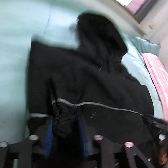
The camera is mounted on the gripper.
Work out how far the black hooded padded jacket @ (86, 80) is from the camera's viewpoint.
~7.6 inches
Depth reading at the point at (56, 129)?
~4.1 inches
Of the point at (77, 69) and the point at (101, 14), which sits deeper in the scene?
The point at (101, 14)
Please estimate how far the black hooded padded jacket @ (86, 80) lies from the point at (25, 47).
~5.5 inches
